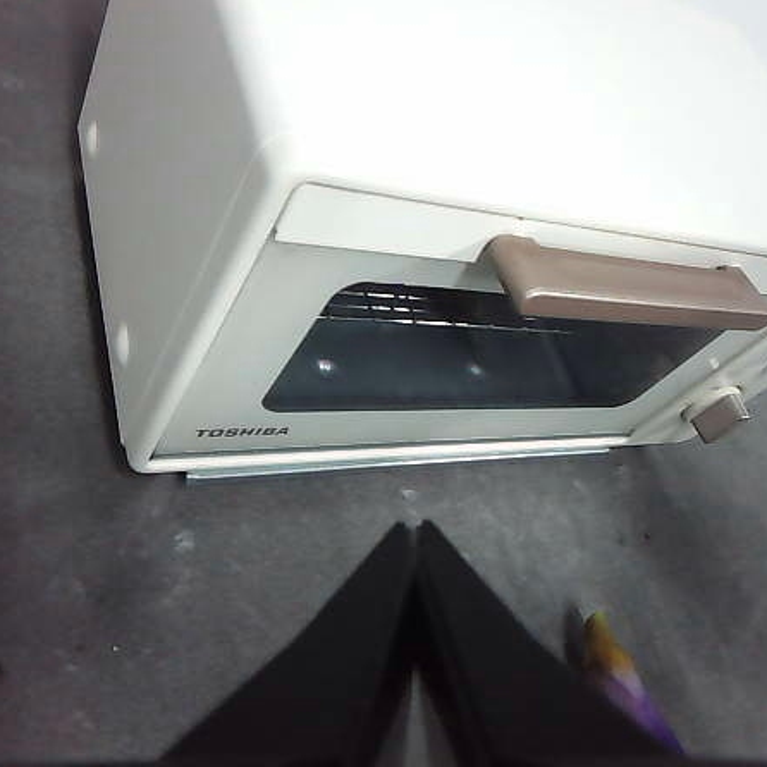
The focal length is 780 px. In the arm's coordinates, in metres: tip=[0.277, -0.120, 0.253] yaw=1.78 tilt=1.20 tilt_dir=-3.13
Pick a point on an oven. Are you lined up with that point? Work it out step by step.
Oven: at (420, 150)
Going straight down, the gripper lands: below the image
Gap right in the image ≈ 0.007 m
Gap up in the image ≈ 0.147 m
Image right, in the arm's axes = (cos(yaw), sin(yaw)) = (cos(1.78), sin(1.78)) = (-0.208, 0.978)
Image up, in the arm's axes = (-sin(yaw), cos(yaw)) = (-0.978, -0.208)
Move = gap right × image right + gap up × image up = 0.007 × (-0.208, 0.978) + 0.147 × (-0.978, -0.208) = (-0.145, -0.024) m
Goal = tip + move = (0.277, -0.120) + (-0.145, -0.024) = (0.132, -0.144) m
Length of the move = √((-0.145)² + (-0.024)²) = 0.147 m
Lined up (within 0.02 m)? 0.147 ≥ 0.02, so no
